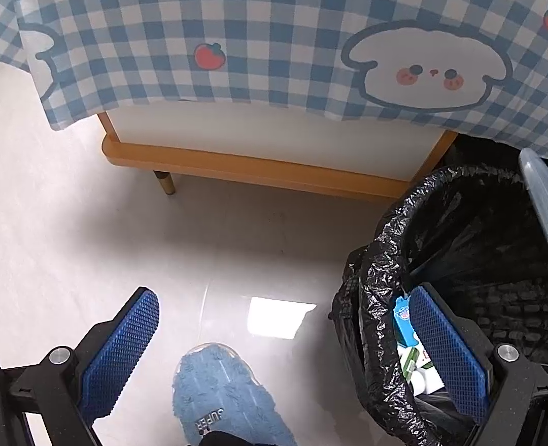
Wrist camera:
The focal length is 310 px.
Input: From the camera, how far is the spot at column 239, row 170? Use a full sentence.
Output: Measured from the camera, the spot at column 239, row 170 is 355mm away.
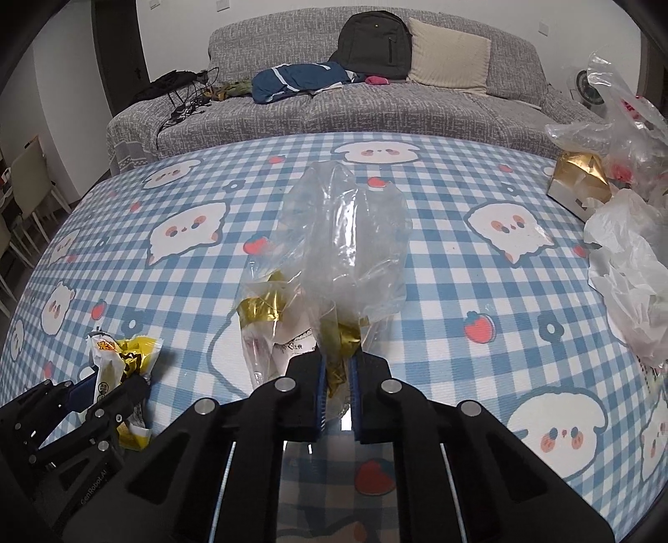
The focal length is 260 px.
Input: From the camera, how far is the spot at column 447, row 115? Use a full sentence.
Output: Measured from the camera, the spot at column 447, row 115 is 657mm away.
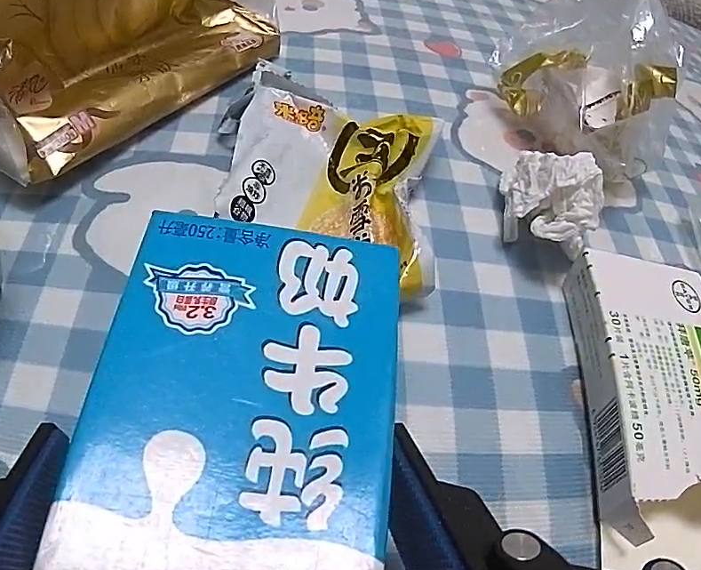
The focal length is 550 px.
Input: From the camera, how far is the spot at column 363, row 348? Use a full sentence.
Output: Measured from the camera, the spot at column 363, row 348 is 118mm away.
